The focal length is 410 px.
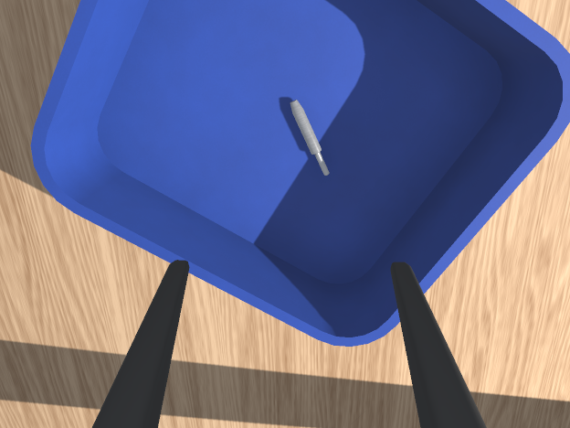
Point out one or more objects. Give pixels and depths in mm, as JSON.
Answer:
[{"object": "plug", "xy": [308, 133], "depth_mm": 275}, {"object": "bin", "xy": [237, 166], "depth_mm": 292}]

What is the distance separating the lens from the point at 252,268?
0.28 metres

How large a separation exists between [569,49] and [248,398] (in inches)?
14.37

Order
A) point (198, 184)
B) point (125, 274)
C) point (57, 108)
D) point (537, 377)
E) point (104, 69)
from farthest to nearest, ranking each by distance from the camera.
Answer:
point (537, 377) → point (125, 274) → point (198, 184) → point (104, 69) → point (57, 108)

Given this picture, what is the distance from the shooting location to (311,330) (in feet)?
0.87

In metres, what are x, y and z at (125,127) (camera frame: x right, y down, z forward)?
(-0.110, -0.060, 0.284)

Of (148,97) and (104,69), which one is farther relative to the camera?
(148,97)

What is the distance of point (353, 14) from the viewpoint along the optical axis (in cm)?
25.4

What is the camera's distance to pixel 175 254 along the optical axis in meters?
0.25

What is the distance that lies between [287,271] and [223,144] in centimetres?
10.4

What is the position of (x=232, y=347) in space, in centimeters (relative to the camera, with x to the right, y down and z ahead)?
(-4.5, 11.5, 35.6)

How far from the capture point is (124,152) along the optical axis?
0.29m

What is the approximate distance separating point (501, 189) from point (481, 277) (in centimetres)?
12.2

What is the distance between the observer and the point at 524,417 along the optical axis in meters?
0.38

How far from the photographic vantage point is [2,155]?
29.6 cm

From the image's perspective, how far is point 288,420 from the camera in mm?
386

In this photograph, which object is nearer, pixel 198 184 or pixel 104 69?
pixel 104 69

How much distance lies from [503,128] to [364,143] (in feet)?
0.28
